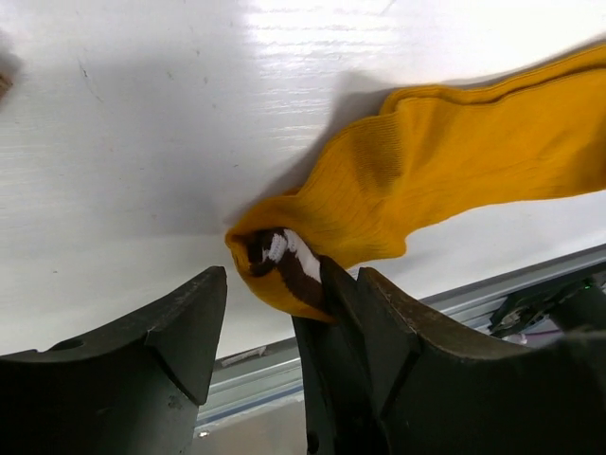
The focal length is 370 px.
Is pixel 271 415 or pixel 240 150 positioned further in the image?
pixel 271 415

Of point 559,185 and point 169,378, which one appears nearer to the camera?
point 169,378

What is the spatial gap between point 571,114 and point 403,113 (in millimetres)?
103

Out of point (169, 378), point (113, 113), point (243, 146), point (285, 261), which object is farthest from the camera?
point (285, 261)

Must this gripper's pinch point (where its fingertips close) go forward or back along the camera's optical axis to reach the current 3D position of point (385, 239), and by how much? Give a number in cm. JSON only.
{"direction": "forward", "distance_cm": 4.7}

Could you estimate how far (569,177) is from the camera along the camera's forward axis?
224 millimetres

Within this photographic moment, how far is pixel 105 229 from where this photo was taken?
140 mm

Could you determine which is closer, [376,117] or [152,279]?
[376,117]

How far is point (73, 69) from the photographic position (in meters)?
0.099

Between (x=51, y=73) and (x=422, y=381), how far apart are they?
0.117 meters

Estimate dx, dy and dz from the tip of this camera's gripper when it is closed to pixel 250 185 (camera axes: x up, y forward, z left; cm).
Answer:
(3.5, 0.1, 1.7)

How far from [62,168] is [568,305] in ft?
1.592

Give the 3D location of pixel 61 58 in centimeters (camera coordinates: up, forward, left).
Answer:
(4.6, 9.6, 6.4)

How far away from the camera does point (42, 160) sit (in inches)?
4.44

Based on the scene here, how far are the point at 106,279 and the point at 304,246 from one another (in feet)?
0.289

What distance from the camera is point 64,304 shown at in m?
0.159

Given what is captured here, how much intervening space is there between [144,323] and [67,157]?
64 mm

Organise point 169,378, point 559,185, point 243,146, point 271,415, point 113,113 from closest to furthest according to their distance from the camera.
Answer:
1. point 169,378
2. point 113,113
3. point 243,146
4. point 559,185
5. point 271,415

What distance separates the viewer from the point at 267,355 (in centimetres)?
27.2

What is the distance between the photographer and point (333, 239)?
0.595 feet

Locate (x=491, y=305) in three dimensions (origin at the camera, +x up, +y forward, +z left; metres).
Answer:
(-0.076, 0.387, -0.196)

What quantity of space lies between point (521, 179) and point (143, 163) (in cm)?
20.1

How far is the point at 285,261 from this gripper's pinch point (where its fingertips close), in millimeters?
16

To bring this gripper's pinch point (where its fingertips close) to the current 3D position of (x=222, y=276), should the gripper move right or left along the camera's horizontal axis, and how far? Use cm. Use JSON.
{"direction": "left", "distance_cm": 2.6}

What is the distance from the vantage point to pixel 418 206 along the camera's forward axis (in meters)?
0.197

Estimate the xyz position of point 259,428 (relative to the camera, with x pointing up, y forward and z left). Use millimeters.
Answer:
(-203, 382, 48)

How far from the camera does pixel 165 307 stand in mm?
100
